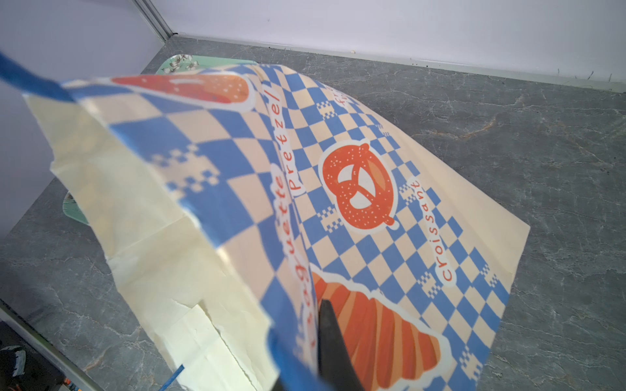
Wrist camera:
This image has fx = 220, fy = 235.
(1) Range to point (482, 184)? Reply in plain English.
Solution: Close to 35.4 cm.
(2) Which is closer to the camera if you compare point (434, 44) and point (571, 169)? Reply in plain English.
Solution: I'd say point (571, 169).
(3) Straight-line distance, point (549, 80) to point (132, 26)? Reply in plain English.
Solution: The distance is about 103.9 cm.
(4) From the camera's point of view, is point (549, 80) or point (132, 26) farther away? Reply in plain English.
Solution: Probably point (132, 26).
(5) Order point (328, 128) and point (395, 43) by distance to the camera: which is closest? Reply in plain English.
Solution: Point (328, 128) is in front.
